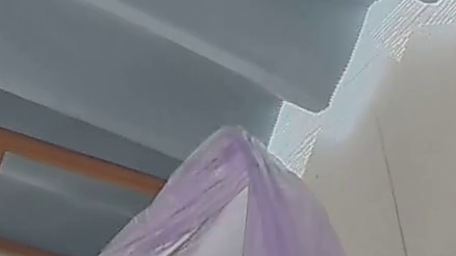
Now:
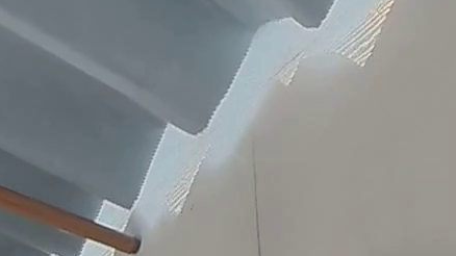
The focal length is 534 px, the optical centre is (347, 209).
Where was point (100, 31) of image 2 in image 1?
[225, 16]
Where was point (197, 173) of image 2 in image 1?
[312, 149]
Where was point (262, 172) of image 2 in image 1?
[391, 139]
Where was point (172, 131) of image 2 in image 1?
[291, 110]
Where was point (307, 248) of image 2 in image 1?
[449, 206]
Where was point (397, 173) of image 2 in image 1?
out of view
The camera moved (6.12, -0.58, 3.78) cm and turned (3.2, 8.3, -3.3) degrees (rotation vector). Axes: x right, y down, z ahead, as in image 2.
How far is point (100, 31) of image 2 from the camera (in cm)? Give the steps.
In image 1: (225, 16)
Lens distortion: too large to triangulate
Depth by eye ≈ 57.0 cm
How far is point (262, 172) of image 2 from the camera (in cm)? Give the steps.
In image 1: (391, 139)
Lens distortion: small
Without the rotation = (391, 139) rotated by (-3.2, -8.3, 3.3) degrees = (317, 170)
Shift in x = 317 - 262 = 55 px
Pixels from centre = 317 - 347 = -30 px
Depth = (focal length · move right - pixels from centre · move ahead) / shift = (534 · 6.12 - (-30) · 3.78) / 55 = (3268.08 - (-113.4)) / 55 = 3381.48 / 55 = 61.5 cm
